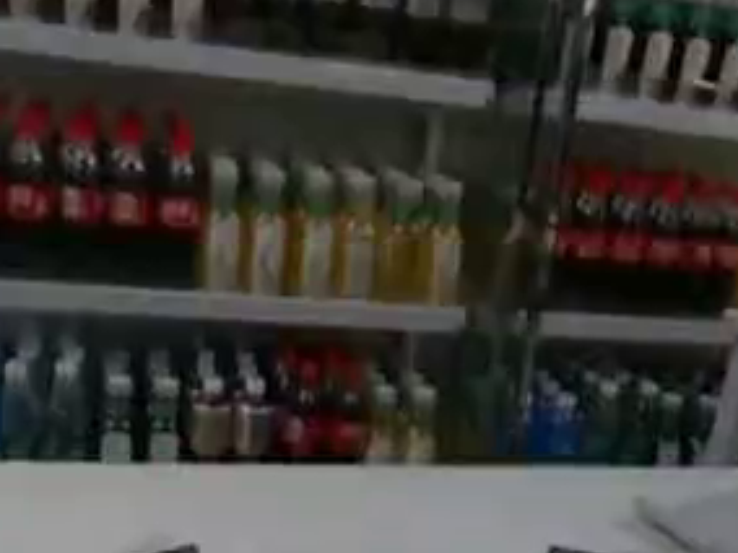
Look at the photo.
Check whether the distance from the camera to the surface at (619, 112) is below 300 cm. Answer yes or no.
yes
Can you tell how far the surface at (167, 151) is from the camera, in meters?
That's 1.28 m.
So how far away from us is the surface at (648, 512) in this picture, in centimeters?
I'd estimate 59 cm.
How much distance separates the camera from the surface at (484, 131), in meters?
Approximately 1.43 m.
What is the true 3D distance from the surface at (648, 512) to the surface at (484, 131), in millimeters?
About 932 mm apart.
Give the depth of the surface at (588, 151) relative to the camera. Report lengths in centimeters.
180 cm or so.
